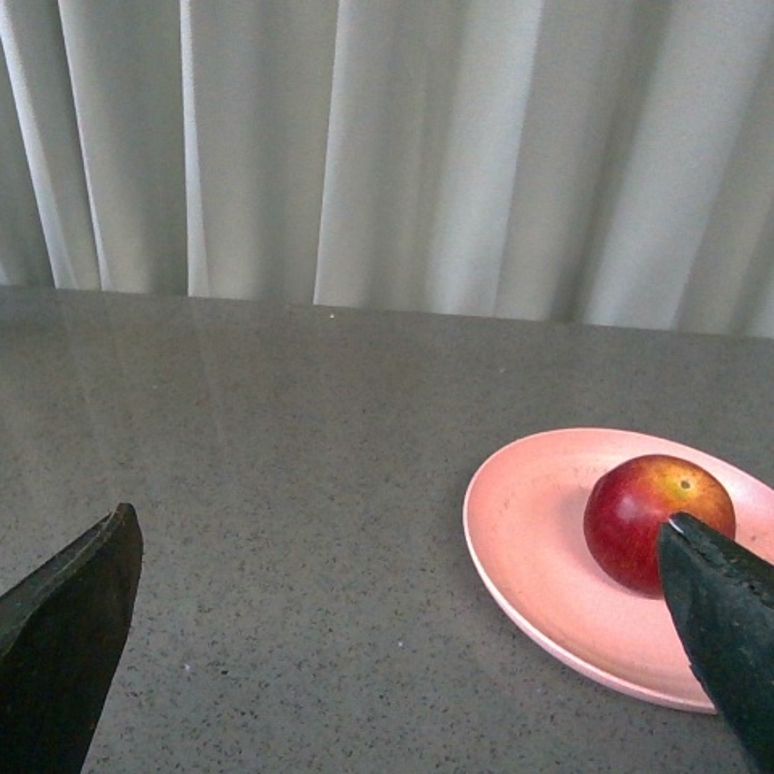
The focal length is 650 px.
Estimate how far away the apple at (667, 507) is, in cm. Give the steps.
Actual size: about 8.1 cm
Edge pixels: (598, 564), (709, 473)
Size in the image = sqrt((709 - 598)^2 + (564 - 473)^2) = 144 px
Distance = focal length * actual size / size in the image = 650 * 8.1 / 144 = 36.6 cm
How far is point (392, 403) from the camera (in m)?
0.572
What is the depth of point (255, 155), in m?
0.668
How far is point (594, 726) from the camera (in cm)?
31.5
